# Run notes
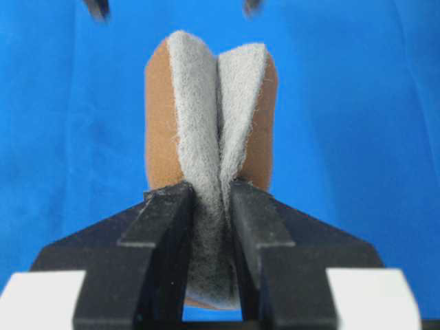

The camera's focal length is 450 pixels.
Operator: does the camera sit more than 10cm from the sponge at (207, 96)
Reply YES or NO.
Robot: YES
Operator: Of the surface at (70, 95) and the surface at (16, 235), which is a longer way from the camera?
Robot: Farther: the surface at (70, 95)
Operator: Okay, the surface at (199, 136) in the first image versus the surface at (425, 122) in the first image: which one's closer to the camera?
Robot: The closer one is the surface at (199, 136) in the first image.
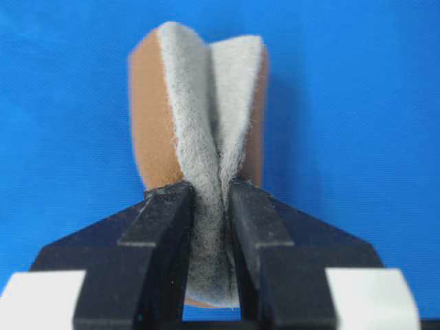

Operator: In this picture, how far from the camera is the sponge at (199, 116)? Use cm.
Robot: It's about 15.8cm away.
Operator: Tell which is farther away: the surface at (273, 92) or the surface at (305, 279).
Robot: The farther one is the surface at (273, 92).
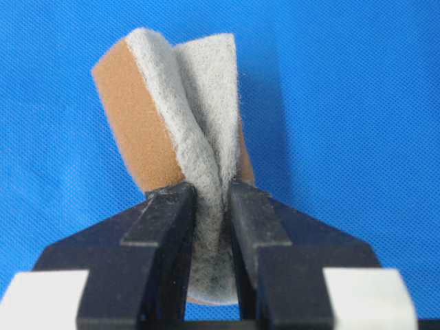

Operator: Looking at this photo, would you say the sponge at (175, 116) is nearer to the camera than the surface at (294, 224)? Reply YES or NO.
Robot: NO
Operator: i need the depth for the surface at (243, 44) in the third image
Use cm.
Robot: 20.8cm or so.
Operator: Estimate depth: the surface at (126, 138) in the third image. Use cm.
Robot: Around 16.5cm.
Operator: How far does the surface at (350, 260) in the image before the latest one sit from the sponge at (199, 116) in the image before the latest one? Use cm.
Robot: It comes to 9.2cm.
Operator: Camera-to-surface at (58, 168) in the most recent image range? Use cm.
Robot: 18.6cm from the camera.
